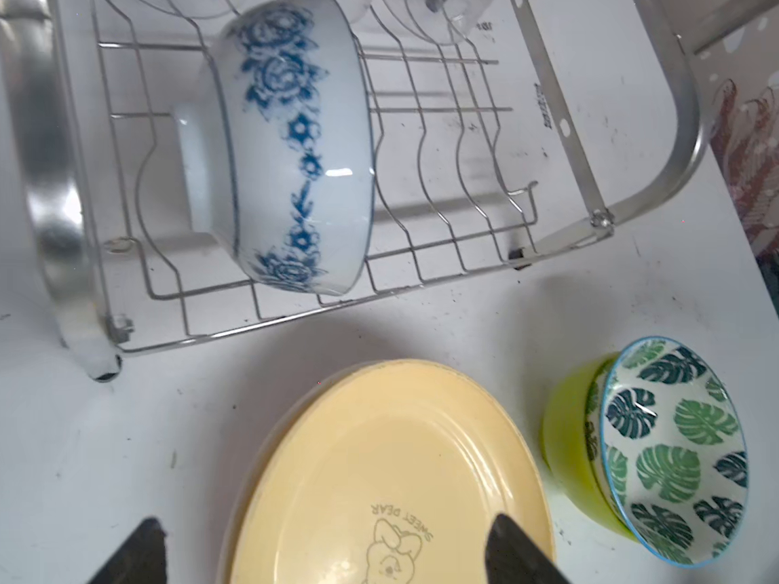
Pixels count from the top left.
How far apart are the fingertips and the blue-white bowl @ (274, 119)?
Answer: 11.0 centimetres
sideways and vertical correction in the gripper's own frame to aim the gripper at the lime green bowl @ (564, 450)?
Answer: 16.0 centimetres right; 14.3 centimetres down
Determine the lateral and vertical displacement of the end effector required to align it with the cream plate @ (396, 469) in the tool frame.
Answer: 4.4 centimetres right; 12.4 centimetres down
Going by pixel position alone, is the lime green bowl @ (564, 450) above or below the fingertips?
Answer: above
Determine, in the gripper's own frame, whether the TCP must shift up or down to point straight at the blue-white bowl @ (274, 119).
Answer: up
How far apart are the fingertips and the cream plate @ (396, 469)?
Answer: 18.3 centimetres
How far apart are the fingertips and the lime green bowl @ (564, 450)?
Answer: 26.6 centimetres
